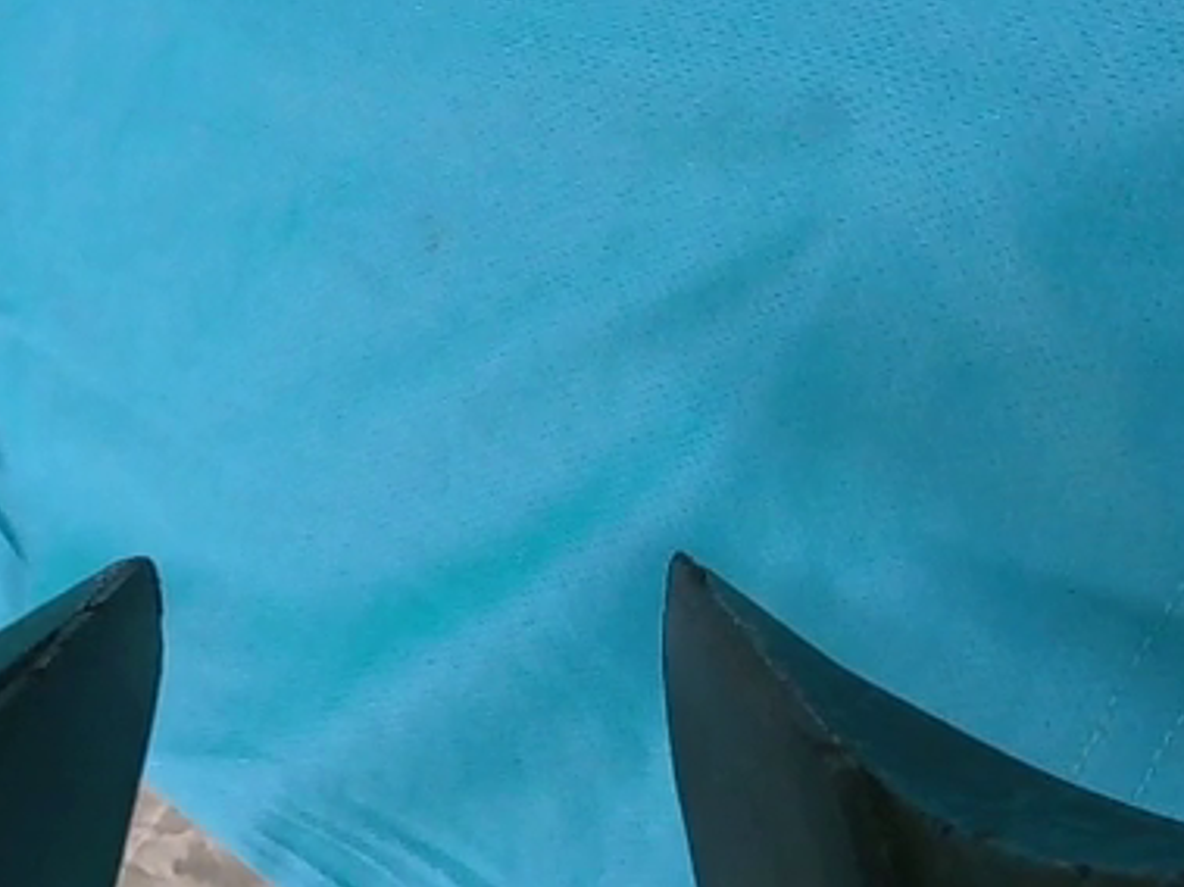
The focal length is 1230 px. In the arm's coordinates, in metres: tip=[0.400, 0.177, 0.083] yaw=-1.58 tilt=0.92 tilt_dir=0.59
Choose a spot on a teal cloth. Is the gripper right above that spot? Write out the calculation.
Teal cloth: at (395, 163)
Where the gripper would land: (662, 499)
Gap right in the picture ≈ -0.054 m
Gap up in the picture ≈ 0.056 m
Picture right, in the arm's axes = (cos(yaw), sin(yaw)) = (cos(-1.58), sin(-1.58)) = (-0.009, -1.000)
Picture up, in the arm's axes = (-sin(yaw), cos(yaw)) = (1.000, -0.009)
Move = gap right * picture right + gap up * picture up = -0.054 * (-0.009, -1.000) + 0.056 * (1.000, -0.009) = (0.056, 0.053) m
Target = tip + move = (0.400, 0.177) + (0.056, 0.053) = (0.456, 0.230) m
Length of the move = sqrt(0.056^2 + 0.053^2) = 0.077 m
Lined up (within 0.02 m)? 0.077 >= 0.02, so no
